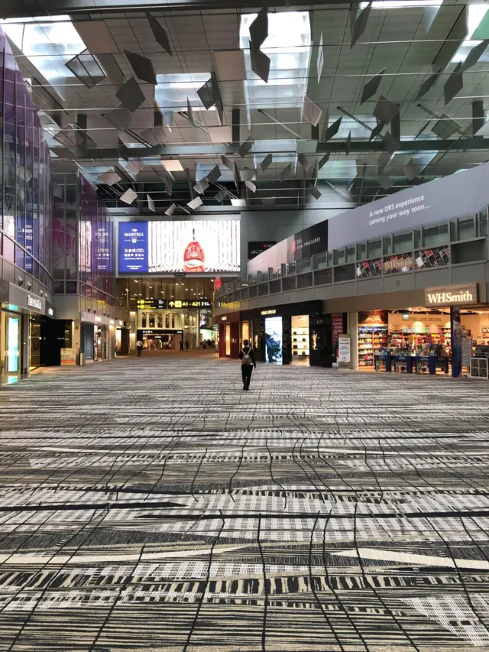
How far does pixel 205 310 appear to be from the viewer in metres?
77.0

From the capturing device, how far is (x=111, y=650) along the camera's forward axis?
211 centimetres

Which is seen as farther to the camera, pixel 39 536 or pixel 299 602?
pixel 39 536

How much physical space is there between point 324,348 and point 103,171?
19.2 meters

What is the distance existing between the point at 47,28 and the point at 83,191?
13773 millimetres

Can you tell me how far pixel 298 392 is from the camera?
41.8ft

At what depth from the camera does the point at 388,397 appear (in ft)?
37.7

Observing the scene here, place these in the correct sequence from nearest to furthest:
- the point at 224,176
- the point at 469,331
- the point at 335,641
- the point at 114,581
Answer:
the point at 335,641, the point at 114,581, the point at 469,331, the point at 224,176

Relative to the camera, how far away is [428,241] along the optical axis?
58.0 feet

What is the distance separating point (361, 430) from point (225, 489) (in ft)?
10.9

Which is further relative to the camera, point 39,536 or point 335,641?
point 39,536

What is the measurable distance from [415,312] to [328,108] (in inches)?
375

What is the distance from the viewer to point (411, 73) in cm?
1933

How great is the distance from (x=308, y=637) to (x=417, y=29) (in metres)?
19.1

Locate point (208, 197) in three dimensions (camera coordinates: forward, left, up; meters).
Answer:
(41.56, 2.84, 10.06)

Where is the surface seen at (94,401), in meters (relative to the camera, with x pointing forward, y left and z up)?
(11.01, 3.12, -1.57)

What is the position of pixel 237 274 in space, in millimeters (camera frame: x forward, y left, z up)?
(41688, 570, 4023)

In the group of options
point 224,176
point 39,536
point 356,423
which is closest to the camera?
point 39,536

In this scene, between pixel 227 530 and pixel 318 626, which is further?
pixel 227 530

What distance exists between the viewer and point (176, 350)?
66.5 m

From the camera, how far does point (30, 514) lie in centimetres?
376

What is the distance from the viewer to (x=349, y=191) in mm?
38719

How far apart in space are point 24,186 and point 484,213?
49.3ft
